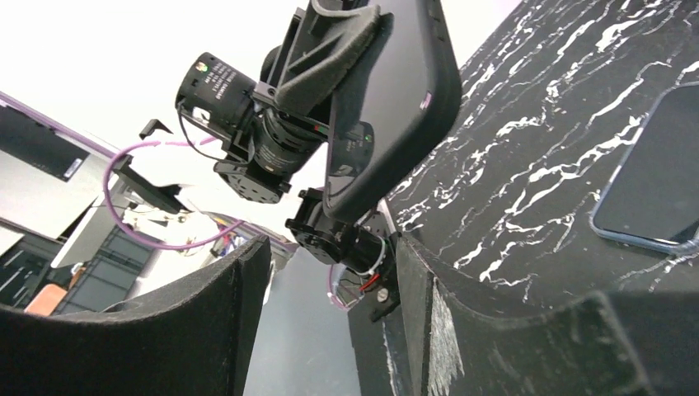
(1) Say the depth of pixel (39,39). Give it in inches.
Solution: 24.3 in
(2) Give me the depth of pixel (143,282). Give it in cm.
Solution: 235.6 cm
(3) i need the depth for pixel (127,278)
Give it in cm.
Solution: 231.1 cm
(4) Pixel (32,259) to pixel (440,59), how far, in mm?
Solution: 3229 mm
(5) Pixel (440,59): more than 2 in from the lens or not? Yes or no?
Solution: yes
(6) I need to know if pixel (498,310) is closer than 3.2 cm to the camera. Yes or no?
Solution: no
